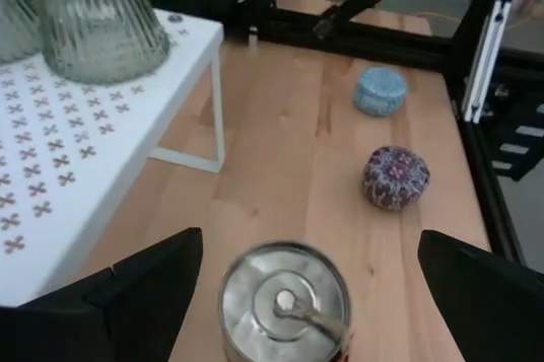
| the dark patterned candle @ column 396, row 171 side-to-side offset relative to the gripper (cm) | right 10.4 |
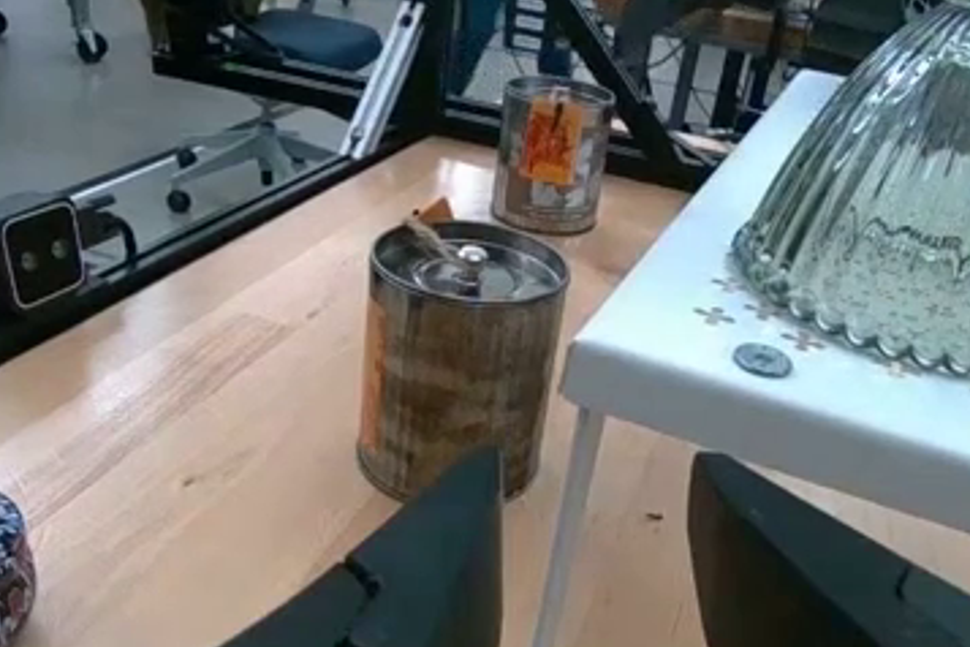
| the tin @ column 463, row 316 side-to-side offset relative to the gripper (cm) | left 3.2 |
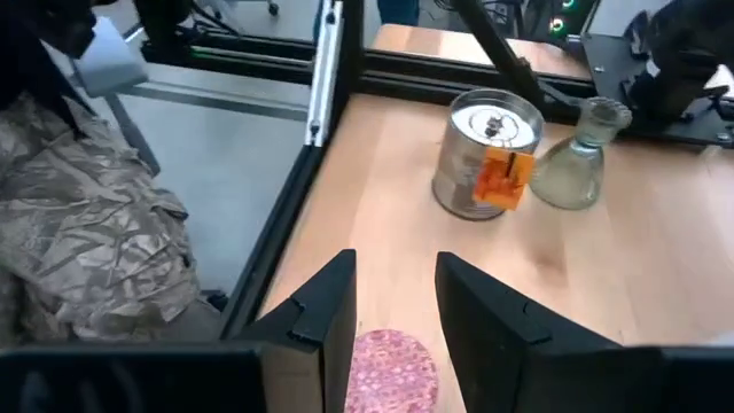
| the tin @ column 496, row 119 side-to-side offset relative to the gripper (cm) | right 9.3 |
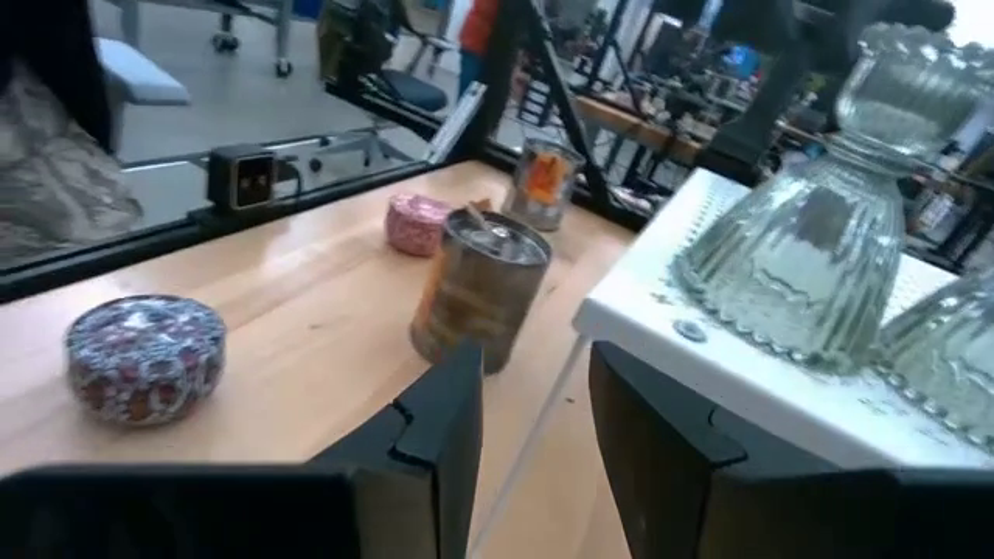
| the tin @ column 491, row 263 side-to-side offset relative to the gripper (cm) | left 1.4 |
